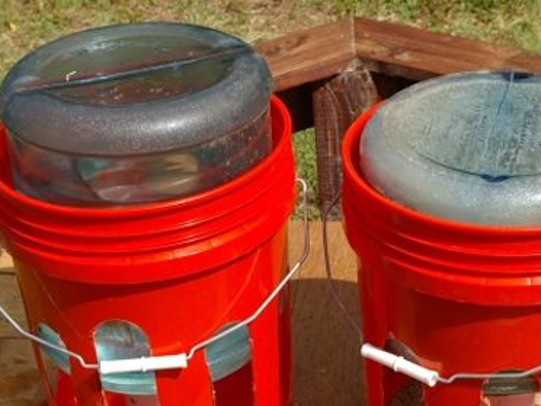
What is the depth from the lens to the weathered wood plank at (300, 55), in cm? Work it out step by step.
Opposite edges: (258, 50), (354, 22)
Physical span parallel to the image plane ≈ 18.8 cm
Span in pixels = √((354 - 258)² + (50 - 22)²) = 100 px
Focal length ≈ 1120 px
Depth = focal length · physical span / span in pixels = 1120 · 18.8 / 100 = 210.6 cm
